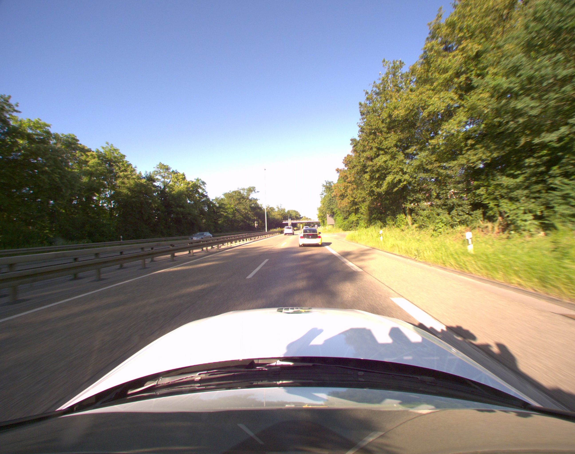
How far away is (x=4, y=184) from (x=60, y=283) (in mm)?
18997

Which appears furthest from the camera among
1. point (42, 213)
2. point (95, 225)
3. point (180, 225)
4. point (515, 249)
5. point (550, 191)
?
point (180, 225)

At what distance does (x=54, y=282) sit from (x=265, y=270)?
755 centimetres

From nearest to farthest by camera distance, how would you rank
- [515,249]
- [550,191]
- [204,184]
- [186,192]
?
[515,249], [550,191], [186,192], [204,184]

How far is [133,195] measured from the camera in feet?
92.1

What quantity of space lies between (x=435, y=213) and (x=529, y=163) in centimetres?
577

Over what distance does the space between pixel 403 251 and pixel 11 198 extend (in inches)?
1158

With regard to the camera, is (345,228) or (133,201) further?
(345,228)

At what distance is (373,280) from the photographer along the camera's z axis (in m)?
6.13

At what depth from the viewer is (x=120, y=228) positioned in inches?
1081

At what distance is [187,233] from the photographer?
4284cm

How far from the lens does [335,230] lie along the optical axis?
154 feet

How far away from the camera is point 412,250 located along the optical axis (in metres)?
9.79

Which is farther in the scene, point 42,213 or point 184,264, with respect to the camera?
point 42,213

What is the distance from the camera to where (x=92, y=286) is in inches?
237

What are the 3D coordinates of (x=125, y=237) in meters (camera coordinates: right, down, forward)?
(-22.17, 1.52, 28.70)

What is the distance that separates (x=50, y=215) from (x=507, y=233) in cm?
3320

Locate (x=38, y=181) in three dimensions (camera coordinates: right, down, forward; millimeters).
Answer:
(-20911, -3644, 17810)

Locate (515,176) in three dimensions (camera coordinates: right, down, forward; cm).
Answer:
(967, -208, 929)

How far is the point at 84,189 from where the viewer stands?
23307 millimetres

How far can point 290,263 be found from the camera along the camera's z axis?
942 cm

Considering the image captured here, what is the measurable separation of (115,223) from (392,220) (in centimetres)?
3224

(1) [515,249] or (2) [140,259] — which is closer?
(1) [515,249]
